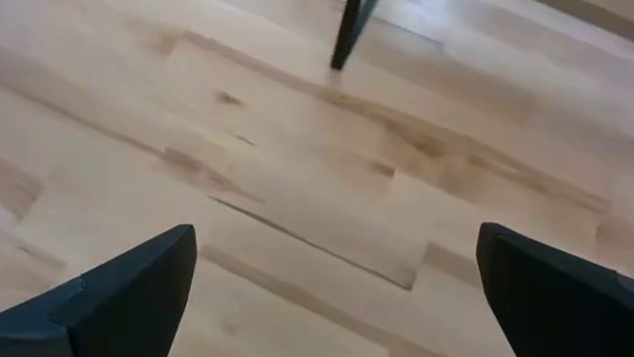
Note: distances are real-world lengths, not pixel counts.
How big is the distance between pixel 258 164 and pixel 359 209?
0.09 meters

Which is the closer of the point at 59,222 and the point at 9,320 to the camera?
the point at 9,320

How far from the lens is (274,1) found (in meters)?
0.39

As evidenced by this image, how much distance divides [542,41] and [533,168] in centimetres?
14.1

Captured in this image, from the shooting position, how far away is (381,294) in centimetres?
30.3

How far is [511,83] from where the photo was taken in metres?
0.38

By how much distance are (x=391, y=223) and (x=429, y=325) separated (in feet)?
0.26

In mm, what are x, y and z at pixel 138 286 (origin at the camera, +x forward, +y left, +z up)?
(76, 34, -20)

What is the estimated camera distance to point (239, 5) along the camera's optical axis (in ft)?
1.26

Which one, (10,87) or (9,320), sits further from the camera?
(10,87)

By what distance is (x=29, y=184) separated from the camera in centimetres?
30.5

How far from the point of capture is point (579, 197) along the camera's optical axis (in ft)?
1.14

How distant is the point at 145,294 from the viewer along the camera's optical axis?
0.08m

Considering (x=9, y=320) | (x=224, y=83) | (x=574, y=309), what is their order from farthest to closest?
1. (x=224, y=83)
2. (x=574, y=309)
3. (x=9, y=320)

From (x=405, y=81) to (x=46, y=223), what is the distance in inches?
12.46

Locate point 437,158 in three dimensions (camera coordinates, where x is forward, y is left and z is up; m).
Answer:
(0.347, -0.102, 0.017)

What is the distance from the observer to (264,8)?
386 millimetres

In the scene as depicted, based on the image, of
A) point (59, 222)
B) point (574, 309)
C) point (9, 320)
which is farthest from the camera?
point (59, 222)

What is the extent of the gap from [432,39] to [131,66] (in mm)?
279

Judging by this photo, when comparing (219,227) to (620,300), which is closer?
(620,300)

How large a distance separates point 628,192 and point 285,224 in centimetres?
29.7

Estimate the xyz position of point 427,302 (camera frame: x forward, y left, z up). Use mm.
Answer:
(304, -83, -93)

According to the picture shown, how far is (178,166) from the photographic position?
322mm
